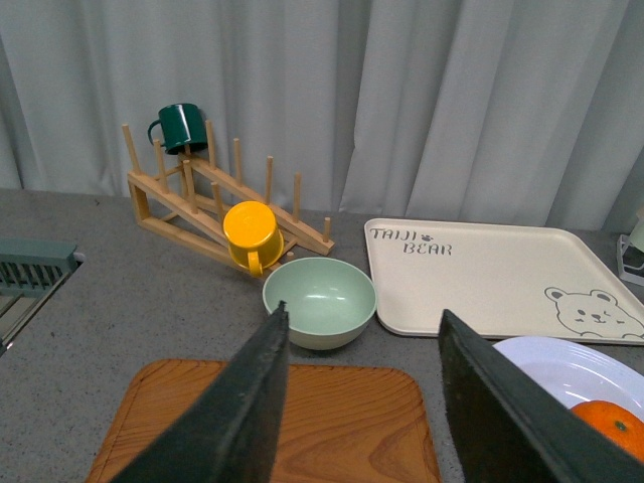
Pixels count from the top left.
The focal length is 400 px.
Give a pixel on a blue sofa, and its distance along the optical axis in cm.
No blue sofa in view, so I can't say.
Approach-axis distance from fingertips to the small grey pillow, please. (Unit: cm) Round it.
I don't see any small grey pillow in this image.
